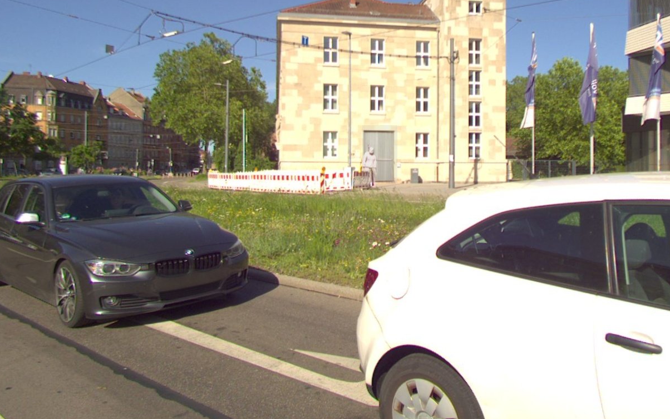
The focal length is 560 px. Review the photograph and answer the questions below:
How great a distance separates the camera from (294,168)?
41541mm

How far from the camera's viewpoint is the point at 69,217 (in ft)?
22.9

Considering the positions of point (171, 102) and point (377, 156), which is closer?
point (377, 156)

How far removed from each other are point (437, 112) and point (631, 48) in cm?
1456

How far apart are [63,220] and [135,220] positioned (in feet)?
3.26

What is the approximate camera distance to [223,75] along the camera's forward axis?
63.8 metres

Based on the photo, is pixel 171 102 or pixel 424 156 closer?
pixel 424 156

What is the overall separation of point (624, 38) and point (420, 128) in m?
15.5

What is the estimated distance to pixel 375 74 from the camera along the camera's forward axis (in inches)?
1646

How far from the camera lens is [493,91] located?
1628 inches

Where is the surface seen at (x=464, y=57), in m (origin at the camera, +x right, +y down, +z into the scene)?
(9.91, -11.22, 40.94)

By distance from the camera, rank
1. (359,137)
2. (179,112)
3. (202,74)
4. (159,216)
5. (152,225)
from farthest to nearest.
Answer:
(202,74), (179,112), (359,137), (159,216), (152,225)

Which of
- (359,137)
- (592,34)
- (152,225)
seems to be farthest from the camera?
(359,137)

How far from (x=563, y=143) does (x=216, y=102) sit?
4337cm

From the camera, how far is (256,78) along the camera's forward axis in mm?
68955

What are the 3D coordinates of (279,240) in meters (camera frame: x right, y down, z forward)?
(-0.88, 0.47, 9.06)

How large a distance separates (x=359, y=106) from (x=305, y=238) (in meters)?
33.8

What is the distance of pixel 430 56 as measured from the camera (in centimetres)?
4219

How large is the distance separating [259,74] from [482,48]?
3490cm

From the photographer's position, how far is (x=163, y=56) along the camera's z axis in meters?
68.0

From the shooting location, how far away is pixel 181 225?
594cm

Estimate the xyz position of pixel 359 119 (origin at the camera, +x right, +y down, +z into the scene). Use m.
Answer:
(1.88, -6.67, 41.89)

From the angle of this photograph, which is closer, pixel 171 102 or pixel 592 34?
pixel 592 34
